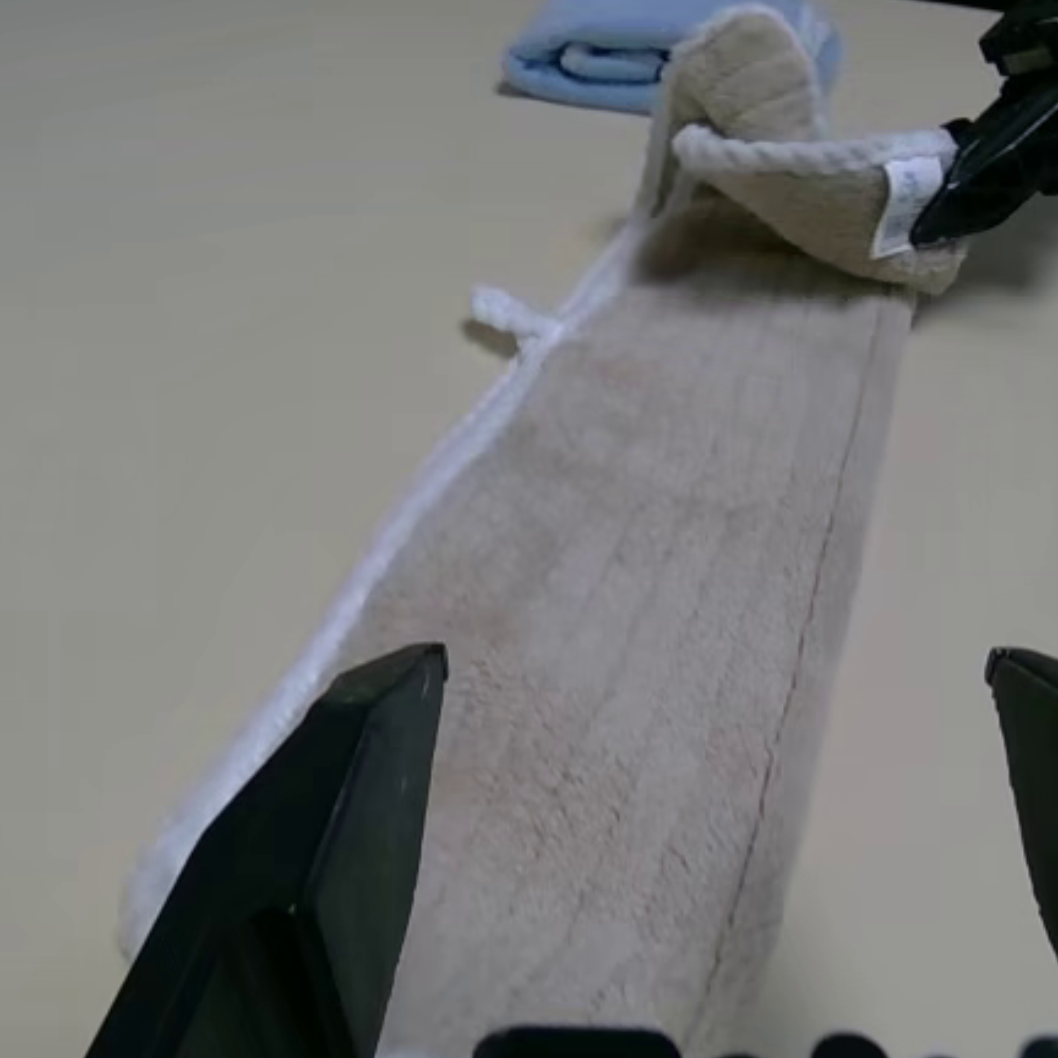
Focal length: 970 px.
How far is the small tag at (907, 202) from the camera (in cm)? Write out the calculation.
Actual size: about 3.2 cm
Opposite edges: (900, 250), (915, 158)
Size in the image = sqrt((915 - 900)^2 + (250 - 158)^2) = 93 px
Depth = focal length * actual size / size in the image = 970 * 3.2 / 93 = 33.4 cm
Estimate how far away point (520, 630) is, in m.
0.235
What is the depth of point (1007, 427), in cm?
32.8
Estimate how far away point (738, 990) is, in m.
0.189
